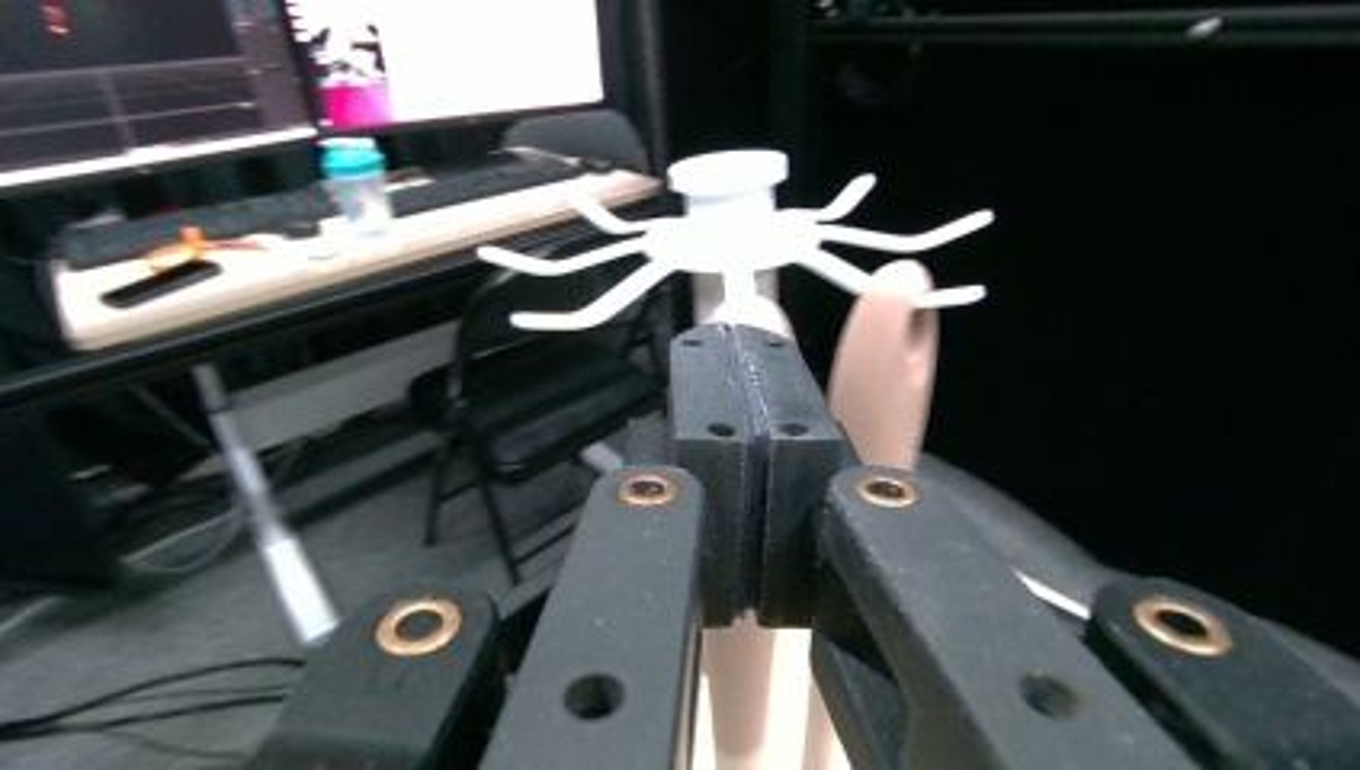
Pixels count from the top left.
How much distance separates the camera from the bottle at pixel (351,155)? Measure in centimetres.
Around 115.5 cm

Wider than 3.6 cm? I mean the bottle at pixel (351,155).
Yes

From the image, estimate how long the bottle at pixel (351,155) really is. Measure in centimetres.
Around 15.9 cm

